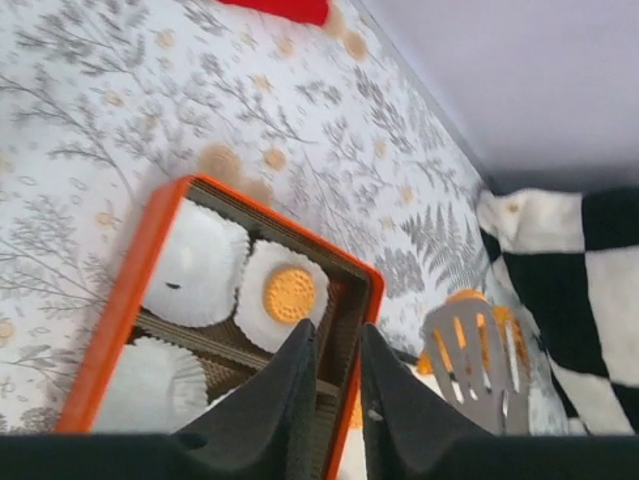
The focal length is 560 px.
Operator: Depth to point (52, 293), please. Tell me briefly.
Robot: Approximately 38.3 centimetres.
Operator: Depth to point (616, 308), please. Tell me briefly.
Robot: Approximately 56.3 centimetres.
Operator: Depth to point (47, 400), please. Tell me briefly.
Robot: Approximately 37.3 centimetres.
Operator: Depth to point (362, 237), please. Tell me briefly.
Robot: Approximately 55.6 centimetres.
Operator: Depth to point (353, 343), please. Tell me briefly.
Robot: Approximately 47.8 centimetres.
